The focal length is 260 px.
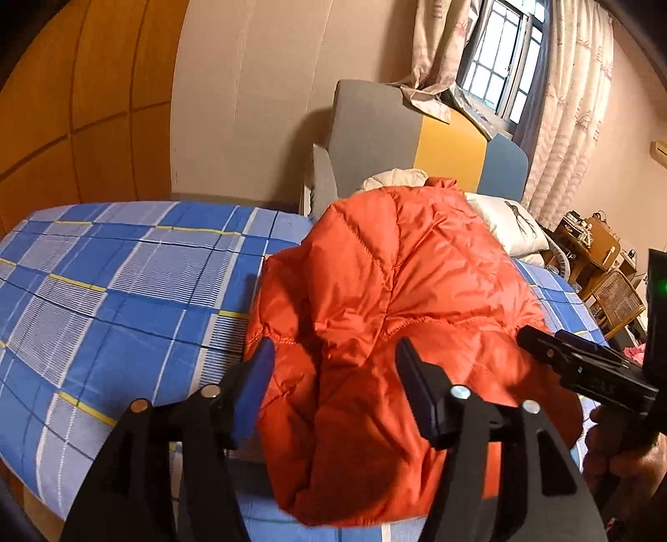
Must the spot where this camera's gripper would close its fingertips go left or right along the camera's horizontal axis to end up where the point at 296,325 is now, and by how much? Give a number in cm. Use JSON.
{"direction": "left", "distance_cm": 2.7}

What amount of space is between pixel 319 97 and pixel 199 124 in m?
0.698

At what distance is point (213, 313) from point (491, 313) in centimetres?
27.9

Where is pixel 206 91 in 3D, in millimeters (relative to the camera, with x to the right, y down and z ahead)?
(-697, -1042, 1006)

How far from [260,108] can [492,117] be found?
140.7 centimetres

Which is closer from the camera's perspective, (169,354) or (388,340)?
(388,340)

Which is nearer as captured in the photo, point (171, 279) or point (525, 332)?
point (525, 332)

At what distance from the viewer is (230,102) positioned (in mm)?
1075

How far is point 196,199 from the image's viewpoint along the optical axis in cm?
145.7

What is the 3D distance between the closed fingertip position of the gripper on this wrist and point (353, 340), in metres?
0.028

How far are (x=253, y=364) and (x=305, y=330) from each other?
9.4 cm

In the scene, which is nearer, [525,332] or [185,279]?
[525,332]

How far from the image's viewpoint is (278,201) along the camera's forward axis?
59.35 inches

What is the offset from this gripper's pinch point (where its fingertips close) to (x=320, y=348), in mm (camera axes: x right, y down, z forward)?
(-8, 11, 39)

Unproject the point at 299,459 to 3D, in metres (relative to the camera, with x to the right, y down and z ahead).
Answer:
(-0.018, 0.097, 0.114)

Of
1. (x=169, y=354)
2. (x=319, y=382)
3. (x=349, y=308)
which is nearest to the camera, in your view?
(x=319, y=382)

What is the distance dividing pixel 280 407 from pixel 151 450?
0.105m

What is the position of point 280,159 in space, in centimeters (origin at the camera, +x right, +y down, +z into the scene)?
(-29.6, -68.4, 132.6)

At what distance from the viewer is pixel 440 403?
0.074 metres

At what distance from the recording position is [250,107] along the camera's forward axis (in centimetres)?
110.9

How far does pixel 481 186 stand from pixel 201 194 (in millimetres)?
1641

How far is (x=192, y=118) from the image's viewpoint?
110.0 centimetres

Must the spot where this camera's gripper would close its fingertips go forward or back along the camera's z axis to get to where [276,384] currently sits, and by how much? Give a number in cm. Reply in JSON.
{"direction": "forward", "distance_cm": 2.3}

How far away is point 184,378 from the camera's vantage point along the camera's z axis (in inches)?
8.22

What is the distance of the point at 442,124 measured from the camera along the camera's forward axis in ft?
3.102

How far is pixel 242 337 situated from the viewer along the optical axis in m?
0.261

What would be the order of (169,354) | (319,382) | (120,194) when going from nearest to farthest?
(319,382) → (169,354) → (120,194)
